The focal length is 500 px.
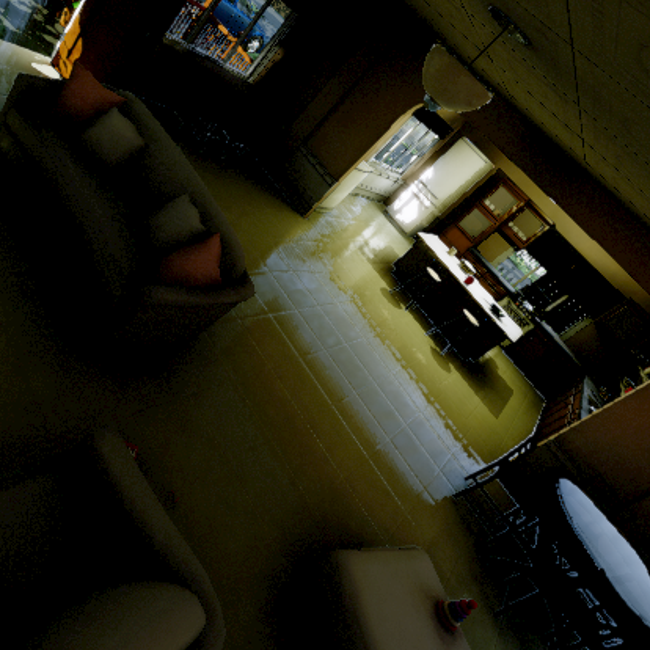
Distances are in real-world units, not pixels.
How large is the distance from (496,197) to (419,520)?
7935mm

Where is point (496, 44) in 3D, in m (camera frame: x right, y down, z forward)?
(1.19, -1.96, 3.47)

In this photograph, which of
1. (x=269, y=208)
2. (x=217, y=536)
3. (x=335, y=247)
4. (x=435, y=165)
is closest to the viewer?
(x=217, y=536)

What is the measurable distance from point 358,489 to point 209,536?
60.8 inches

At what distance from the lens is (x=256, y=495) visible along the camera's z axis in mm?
3225

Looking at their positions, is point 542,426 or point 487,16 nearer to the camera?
point 487,16

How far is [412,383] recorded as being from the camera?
6119mm

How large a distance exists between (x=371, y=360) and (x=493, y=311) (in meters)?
2.96

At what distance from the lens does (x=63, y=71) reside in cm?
459

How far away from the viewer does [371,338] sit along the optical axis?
6.11 metres

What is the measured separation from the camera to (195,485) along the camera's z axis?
9.54ft

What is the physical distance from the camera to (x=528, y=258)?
106ft

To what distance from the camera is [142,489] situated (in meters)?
1.83

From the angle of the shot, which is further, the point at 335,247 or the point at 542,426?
the point at 542,426

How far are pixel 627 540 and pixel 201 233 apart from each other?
4807mm

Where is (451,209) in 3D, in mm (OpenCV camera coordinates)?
(2691, -2561, 11142)

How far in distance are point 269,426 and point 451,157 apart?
8.26m

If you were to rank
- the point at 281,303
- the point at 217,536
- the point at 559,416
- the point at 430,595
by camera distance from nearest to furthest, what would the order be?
the point at 217,536, the point at 430,595, the point at 281,303, the point at 559,416

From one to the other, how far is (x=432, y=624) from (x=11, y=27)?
6.20 m

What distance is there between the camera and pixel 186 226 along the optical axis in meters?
3.01

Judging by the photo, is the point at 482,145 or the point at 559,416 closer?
the point at 559,416

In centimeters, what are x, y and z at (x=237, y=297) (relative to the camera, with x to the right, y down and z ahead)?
(-54, -18, 304)

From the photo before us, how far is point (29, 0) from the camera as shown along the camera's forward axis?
5162 mm
